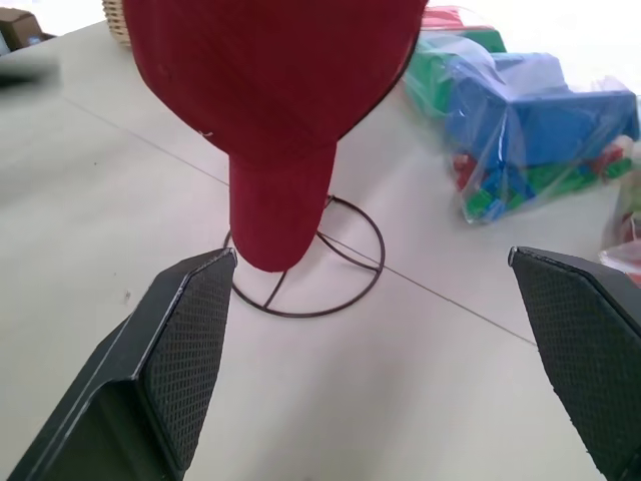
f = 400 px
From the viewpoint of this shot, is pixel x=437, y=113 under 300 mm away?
no

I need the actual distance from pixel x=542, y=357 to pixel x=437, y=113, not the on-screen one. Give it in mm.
435 mm

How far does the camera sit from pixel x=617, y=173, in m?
0.438 m

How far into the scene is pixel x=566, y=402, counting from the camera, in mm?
80 mm

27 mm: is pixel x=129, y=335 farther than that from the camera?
yes

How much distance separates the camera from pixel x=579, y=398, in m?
0.075 m

